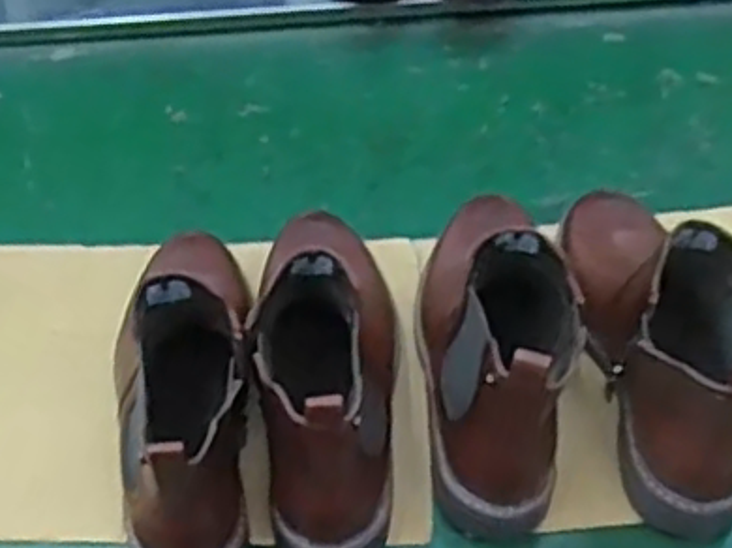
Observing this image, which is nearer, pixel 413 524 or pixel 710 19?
pixel 413 524

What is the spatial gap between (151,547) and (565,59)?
1.932ft

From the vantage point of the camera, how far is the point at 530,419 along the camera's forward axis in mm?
581

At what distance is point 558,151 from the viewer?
0.892m

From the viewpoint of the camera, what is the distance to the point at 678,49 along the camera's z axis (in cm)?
97.0

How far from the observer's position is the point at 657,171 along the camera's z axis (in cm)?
87.1

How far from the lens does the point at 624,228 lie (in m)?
0.782

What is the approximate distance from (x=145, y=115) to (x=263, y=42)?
0.443 feet

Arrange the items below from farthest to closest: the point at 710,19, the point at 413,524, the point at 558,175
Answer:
the point at 710,19 > the point at 558,175 > the point at 413,524

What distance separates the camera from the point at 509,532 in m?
0.675

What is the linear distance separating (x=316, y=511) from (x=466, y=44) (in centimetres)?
51.6

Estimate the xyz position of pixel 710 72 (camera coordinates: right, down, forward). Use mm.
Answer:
(290, -170, 946)

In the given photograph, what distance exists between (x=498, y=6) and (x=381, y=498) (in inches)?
20.86

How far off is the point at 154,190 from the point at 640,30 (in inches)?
17.93

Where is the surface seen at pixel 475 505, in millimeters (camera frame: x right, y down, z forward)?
(66, 140, 638)

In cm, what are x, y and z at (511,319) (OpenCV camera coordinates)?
(9.5, 3.1, 71.2)

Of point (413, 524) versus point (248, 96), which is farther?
point (248, 96)

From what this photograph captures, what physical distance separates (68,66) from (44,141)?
9.0 cm

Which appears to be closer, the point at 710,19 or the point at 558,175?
the point at 558,175

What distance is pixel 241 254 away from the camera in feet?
2.593

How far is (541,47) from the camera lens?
0.977 meters

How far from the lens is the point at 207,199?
87.4 centimetres

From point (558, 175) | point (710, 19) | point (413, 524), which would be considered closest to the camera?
point (413, 524)
